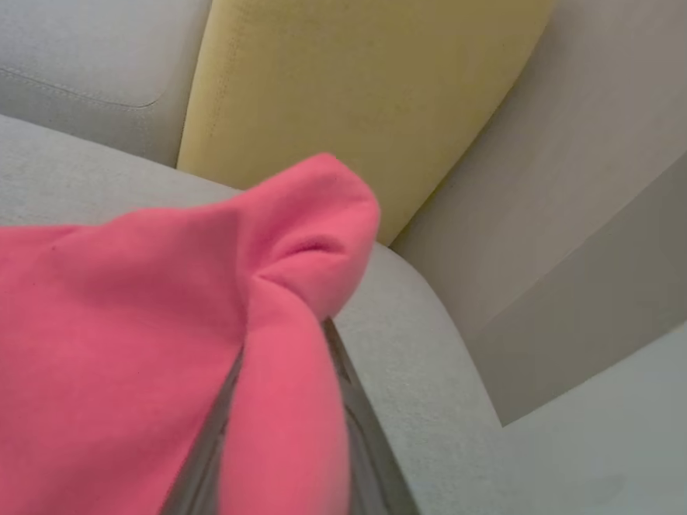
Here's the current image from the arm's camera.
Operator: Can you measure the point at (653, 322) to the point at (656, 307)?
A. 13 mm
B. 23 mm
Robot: A
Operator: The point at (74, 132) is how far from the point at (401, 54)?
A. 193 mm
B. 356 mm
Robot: B
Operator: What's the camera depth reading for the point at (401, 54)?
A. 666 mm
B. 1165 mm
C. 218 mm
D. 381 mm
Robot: D
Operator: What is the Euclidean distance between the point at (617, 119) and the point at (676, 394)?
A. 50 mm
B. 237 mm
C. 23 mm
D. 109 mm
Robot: B
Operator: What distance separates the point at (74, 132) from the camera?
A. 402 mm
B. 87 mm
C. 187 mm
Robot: A
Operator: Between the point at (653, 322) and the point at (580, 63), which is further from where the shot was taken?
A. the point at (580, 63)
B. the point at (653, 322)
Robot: A
